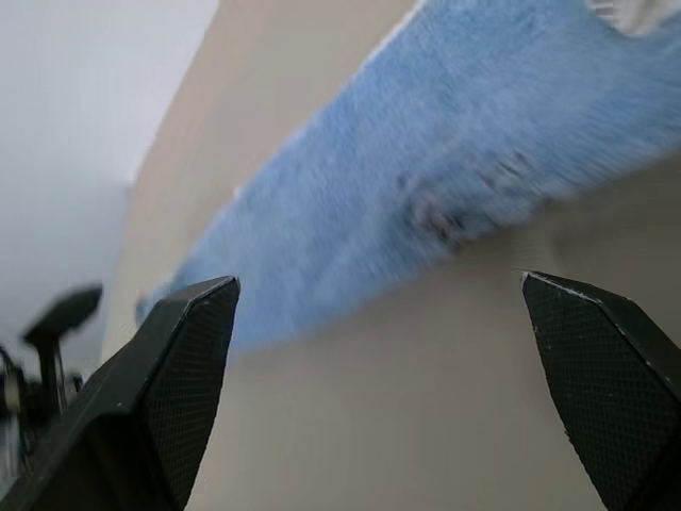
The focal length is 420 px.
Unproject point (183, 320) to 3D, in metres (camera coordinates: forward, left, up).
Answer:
(0.069, 0.025, -0.011)

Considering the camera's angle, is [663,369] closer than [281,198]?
Yes

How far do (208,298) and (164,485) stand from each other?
0.032 meters

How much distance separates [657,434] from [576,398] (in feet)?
0.062

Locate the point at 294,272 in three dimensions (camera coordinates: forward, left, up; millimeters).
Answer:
(190, 18, -7)

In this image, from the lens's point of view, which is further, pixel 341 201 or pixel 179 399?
pixel 341 201

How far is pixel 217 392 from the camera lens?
0.084 m

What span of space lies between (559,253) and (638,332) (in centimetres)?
3.2

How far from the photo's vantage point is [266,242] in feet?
0.692

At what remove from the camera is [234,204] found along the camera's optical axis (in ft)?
0.808

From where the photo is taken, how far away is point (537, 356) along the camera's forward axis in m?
0.095

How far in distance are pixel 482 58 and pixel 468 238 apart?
0.050 meters

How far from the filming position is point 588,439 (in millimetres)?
75

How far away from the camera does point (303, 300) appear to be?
0.600ft

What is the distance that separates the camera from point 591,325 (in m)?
0.074

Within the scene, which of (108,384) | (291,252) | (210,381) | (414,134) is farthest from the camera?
(291,252)

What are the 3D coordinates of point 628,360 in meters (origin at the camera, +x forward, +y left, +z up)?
(0.065, -0.046, -0.016)

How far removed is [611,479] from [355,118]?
13.5cm

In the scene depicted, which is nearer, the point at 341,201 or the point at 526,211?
the point at 526,211

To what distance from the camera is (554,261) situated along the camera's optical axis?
3.78 inches

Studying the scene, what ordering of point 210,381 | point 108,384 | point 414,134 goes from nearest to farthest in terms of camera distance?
point 108,384 < point 210,381 < point 414,134

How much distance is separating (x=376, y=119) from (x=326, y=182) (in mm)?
35

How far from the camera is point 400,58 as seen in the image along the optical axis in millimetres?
142
